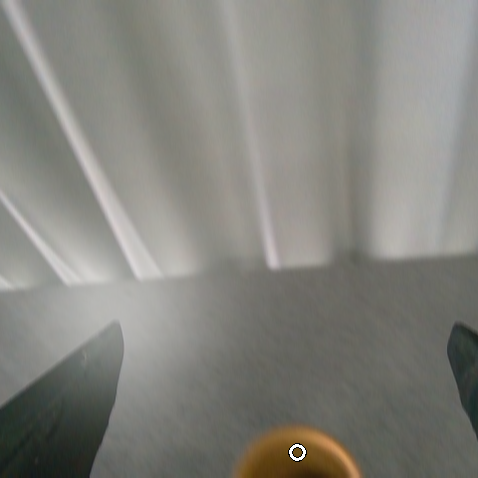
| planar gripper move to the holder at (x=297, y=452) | Right: 1.1 inches, then down: 7.6 inches |
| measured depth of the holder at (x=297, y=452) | 10.8 inches |
